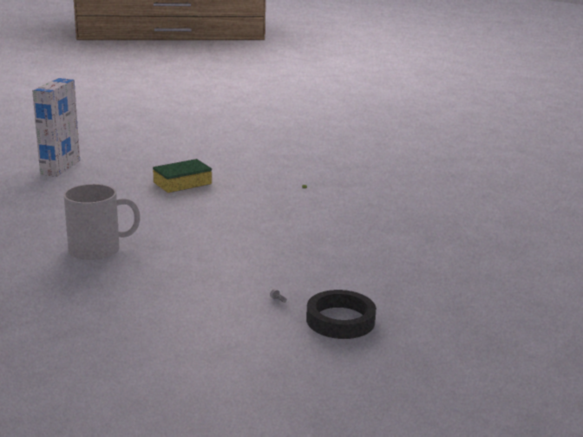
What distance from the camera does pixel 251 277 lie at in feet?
4.478

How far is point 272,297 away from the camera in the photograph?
4.252 feet

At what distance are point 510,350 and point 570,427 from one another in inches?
6.86

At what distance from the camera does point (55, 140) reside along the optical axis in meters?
1.705

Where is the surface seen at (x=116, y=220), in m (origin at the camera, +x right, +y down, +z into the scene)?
(-0.290, 0.004, 1.414)

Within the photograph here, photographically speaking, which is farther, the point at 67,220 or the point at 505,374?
the point at 67,220

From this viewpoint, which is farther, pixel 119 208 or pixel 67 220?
pixel 119 208

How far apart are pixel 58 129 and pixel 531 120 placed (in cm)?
120.3

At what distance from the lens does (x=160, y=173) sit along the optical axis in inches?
66.20

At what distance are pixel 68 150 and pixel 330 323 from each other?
2.693 ft

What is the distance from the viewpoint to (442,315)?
1272 mm

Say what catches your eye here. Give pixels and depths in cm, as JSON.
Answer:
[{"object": "sponge", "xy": [182, 175], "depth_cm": 167.7}, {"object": "box", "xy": [56, 126], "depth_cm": 170.5}]

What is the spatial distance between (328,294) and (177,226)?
1.253 feet

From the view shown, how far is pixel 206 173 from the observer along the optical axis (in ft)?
5.601

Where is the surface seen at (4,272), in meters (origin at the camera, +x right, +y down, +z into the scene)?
(-0.453, 0.086, 1.353)

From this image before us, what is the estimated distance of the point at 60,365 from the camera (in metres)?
1.123

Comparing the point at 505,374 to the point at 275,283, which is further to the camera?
the point at 275,283

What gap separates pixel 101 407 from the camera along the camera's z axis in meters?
1.042
